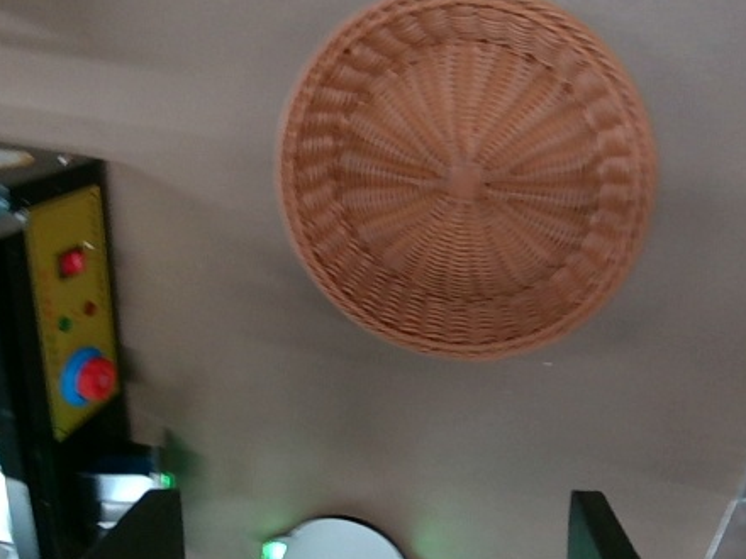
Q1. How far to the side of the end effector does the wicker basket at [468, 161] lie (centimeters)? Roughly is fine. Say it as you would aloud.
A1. Five centimetres to the right

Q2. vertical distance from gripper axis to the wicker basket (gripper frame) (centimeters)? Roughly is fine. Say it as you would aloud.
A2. Nine centimetres up

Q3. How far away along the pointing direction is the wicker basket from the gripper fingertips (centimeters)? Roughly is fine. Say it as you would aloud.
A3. Forty centimetres

